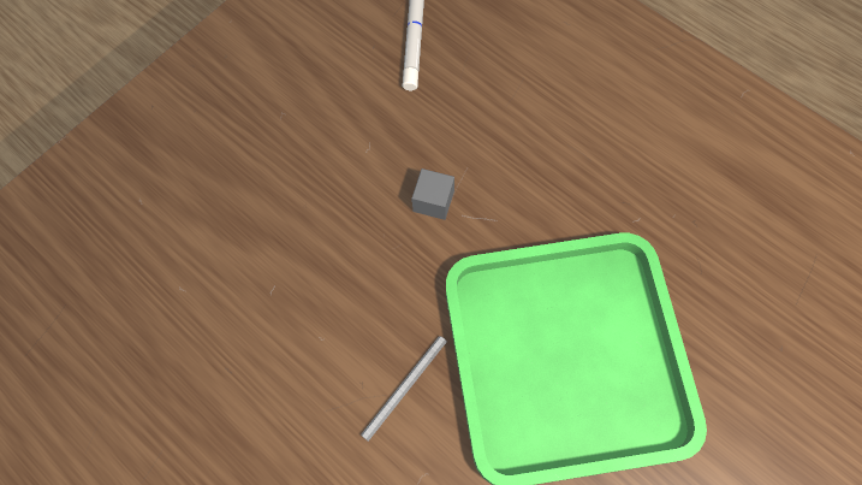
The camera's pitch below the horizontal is 69°.
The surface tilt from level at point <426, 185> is 0°.
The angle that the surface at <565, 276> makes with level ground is 0°.
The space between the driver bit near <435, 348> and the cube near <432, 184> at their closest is 8.5 cm.
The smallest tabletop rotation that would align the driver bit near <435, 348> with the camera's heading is 42°.
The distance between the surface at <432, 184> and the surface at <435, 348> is 11.3 cm.
